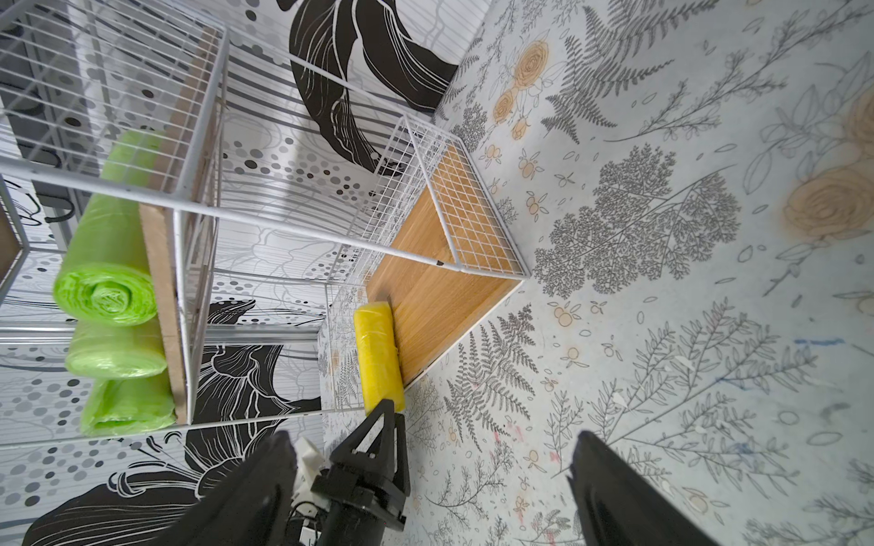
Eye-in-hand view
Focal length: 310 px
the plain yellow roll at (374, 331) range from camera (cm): 41.7
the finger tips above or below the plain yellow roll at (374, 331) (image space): below
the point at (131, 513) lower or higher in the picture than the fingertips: lower
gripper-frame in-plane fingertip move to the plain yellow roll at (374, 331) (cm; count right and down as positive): [-8.2, 16.4]
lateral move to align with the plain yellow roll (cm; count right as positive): -8.2
